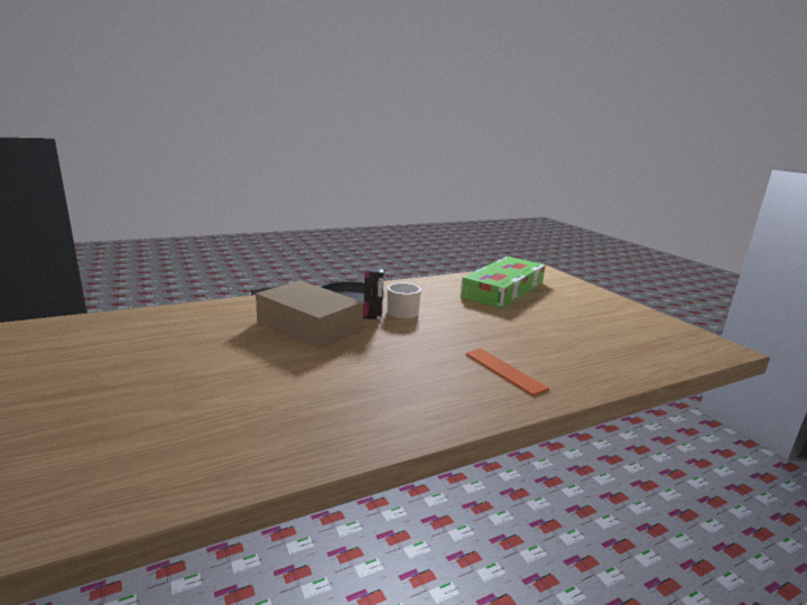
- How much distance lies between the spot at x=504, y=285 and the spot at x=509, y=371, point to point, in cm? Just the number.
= 25.7
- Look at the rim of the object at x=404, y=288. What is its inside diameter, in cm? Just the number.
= 5.0
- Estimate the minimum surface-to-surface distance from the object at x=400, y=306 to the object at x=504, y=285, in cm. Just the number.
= 10.9
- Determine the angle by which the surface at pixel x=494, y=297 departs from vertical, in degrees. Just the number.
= 0
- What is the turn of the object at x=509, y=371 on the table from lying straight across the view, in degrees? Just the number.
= 56
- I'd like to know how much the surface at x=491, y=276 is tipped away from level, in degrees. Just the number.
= 0
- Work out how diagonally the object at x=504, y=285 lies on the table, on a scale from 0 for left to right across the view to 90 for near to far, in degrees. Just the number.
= 55
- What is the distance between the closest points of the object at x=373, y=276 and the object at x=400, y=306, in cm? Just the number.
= 1.4
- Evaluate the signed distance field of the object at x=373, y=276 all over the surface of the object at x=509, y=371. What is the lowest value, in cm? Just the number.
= 16.5
